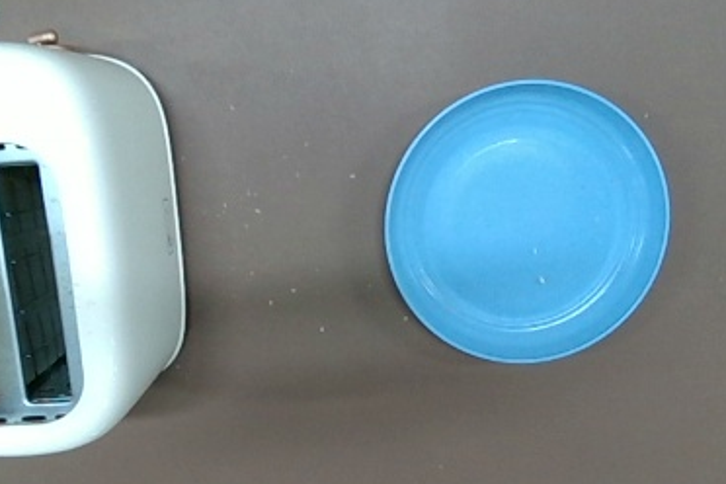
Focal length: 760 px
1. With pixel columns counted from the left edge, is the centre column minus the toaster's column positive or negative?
positive
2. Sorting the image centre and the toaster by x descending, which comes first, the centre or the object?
the centre
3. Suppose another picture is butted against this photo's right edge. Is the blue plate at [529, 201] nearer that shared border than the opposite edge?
yes
